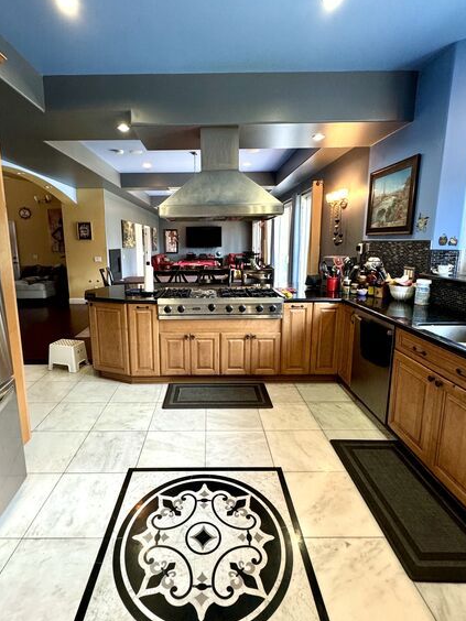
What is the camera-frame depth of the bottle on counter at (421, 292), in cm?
260.7
